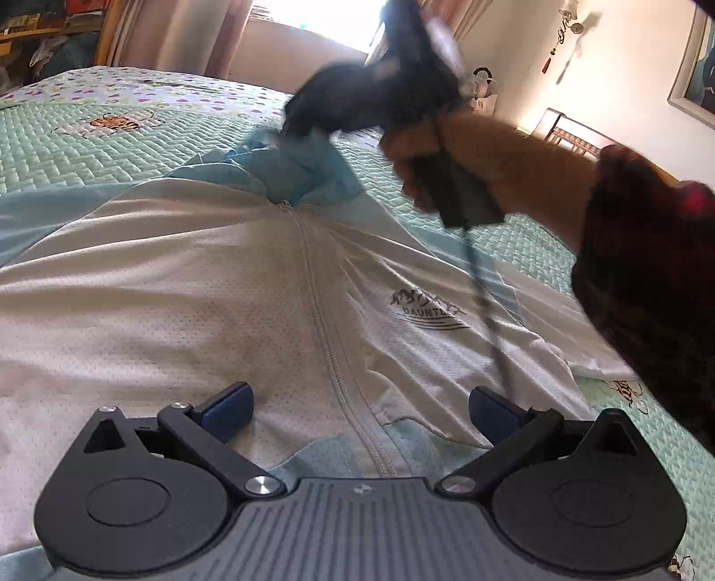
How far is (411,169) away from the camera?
211 mm

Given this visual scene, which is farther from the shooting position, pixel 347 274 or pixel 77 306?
pixel 347 274

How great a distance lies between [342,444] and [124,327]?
0.119 meters

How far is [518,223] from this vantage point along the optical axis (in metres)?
0.711

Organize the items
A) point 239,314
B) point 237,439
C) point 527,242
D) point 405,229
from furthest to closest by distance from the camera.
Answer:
point 527,242 > point 405,229 > point 239,314 > point 237,439

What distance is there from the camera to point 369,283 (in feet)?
0.806

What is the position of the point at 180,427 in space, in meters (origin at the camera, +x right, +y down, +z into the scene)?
(-0.051, 0.033, 0.079)

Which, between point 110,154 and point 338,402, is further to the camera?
point 110,154

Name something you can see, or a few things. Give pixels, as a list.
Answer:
- white mesh zip jacket (223, 286)

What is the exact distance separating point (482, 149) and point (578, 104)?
194.0 centimetres

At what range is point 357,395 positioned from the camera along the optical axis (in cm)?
16.4

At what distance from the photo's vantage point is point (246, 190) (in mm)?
259

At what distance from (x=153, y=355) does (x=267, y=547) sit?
12.0cm

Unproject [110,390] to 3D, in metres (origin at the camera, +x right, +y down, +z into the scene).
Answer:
(-0.105, 0.035, 0.107)

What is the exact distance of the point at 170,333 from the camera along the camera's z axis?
0.144 m

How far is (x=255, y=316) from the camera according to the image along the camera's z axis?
6.95 inches

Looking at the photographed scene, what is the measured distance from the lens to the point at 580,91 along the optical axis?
129.5cm

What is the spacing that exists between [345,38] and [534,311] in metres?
2.312
